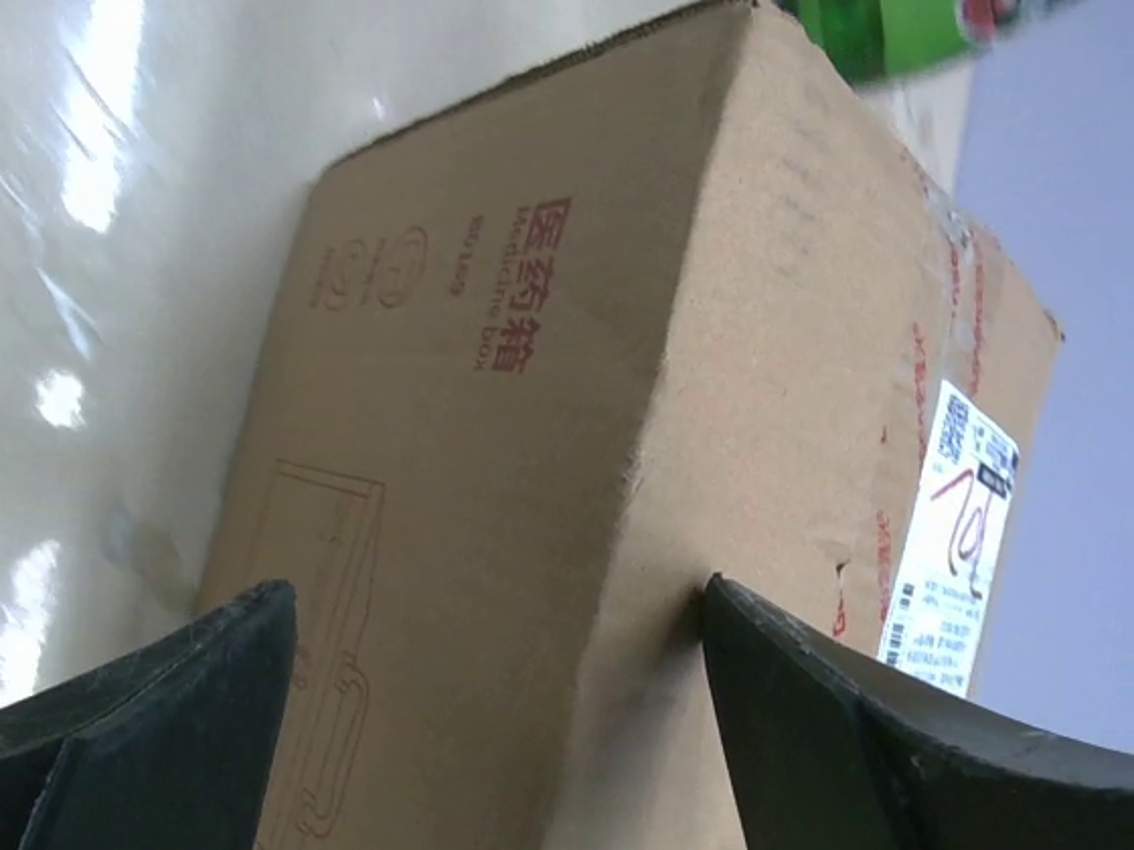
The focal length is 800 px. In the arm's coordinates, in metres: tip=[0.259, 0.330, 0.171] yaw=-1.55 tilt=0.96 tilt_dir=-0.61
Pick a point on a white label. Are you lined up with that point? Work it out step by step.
White label: pixel (968, 466)
Spot straight below the gripper: (494, 593)
Gap right in the image ≈ 0.139 m
Gap up in the image ≈ 0.016 m
Image right, in the arm's axes = (cos(yaw), sin(yaw)) = (cos(-1.55), sin(-1.55)) = (0.021, -1.000)
Image up, in the arm's axes = (-sin(yaw), cos(yaw)) = (1.000, 0.021)
Move = gap right * image right + gap up * image up = 0.139 * (0.021, -1.000) + 0.016 * (1.000, 0.021) = (0.019, -0.139) m
New position = tip + move = (0.259, 0.330) + (0.019, -0.139) = (0.278, 0.191) m
Length of the move = sqrt(0.019^2 + (-0.139)^2) = 0.140 m
Lined up (within 0.02 m)? 0.140 >= 0.02, so no
